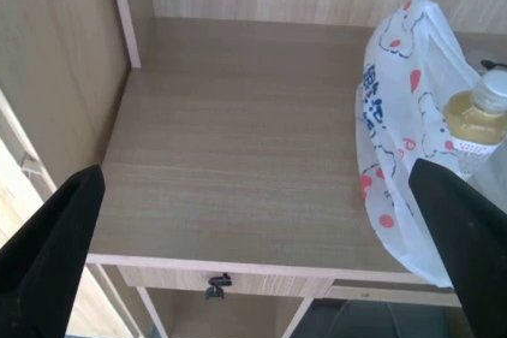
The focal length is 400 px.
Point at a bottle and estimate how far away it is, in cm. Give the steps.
Position in the image: (476, 111)
Endpoints: (454, 96), (503, 138)
Span in the image = √((503 − 454)² + (138 − 96)²) = 65 px
Actual span ≈ 6.0 cm
Depth = focal length × actual span ÷ span in the image = 400 × 6.0 ÷ 65 = 36.9 cm
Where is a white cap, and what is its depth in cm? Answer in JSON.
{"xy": [497, 93], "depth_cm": 35.2}
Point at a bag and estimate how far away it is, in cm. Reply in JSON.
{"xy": [417, 71], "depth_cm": 42.1}
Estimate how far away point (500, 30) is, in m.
0.66
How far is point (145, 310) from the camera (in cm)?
93.9
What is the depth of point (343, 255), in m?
0.44
